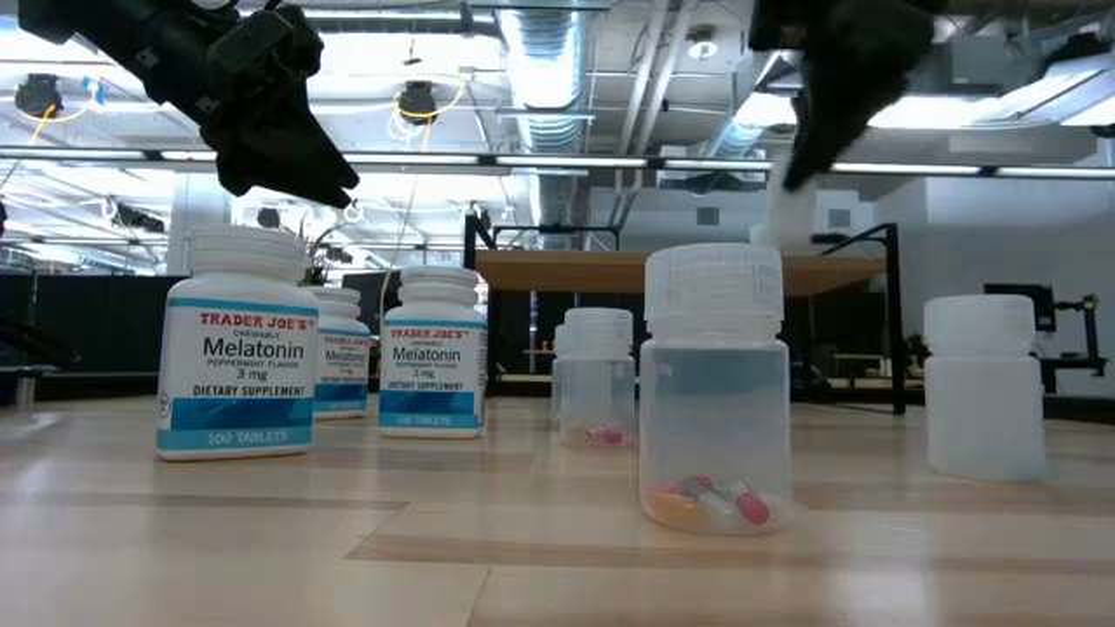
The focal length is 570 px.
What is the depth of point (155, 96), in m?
0.40
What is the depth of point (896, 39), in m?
0.30
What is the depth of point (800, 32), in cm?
39.5
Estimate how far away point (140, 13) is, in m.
0.36
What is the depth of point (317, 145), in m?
0.40
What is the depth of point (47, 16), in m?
0.36
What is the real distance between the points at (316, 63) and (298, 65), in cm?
1.5
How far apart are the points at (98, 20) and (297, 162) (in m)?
0.14
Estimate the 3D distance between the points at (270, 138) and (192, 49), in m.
0.08
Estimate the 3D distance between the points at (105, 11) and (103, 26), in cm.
1.0
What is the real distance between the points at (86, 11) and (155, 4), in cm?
3.9
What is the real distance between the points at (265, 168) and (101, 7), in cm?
12.8
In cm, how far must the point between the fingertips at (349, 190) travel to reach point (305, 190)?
3.5
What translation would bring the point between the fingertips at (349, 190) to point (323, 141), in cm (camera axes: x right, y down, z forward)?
-0.6, -2.7, -3.3
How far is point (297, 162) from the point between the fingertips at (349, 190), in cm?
4.6
